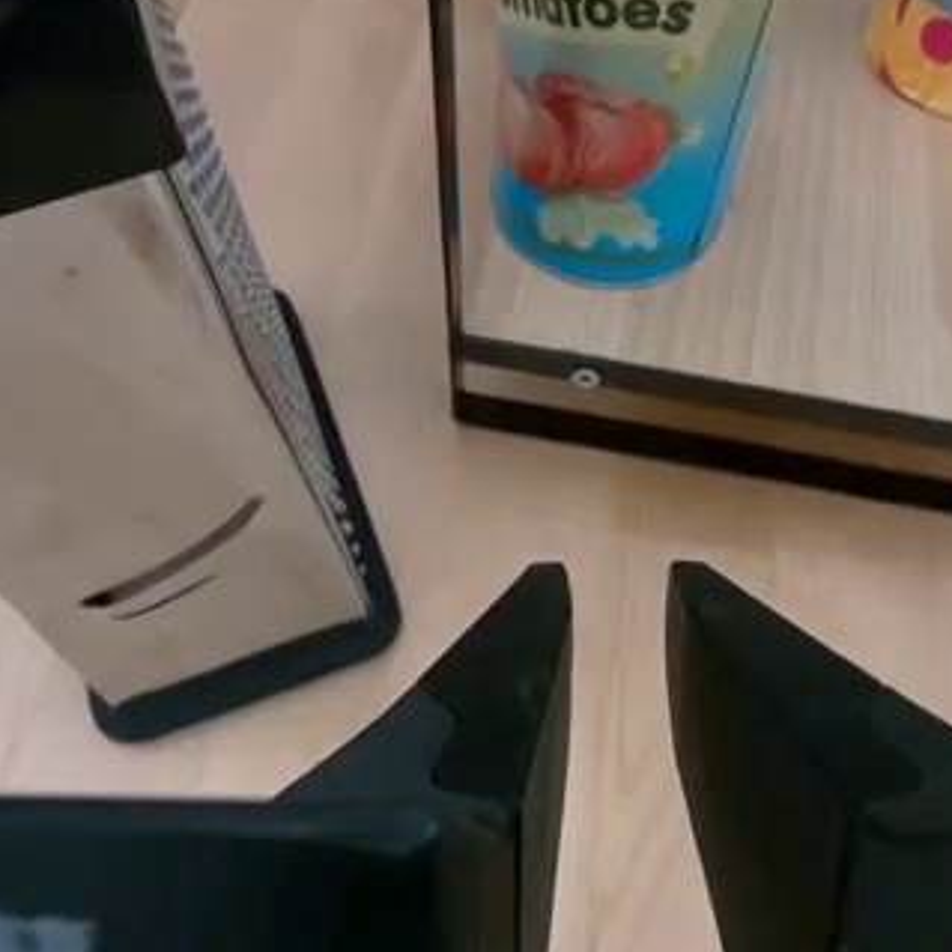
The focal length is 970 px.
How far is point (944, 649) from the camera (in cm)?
26.4
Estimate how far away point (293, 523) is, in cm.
18.8
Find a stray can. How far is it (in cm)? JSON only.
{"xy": [637, 4], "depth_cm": 19.6}
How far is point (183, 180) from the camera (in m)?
0.116
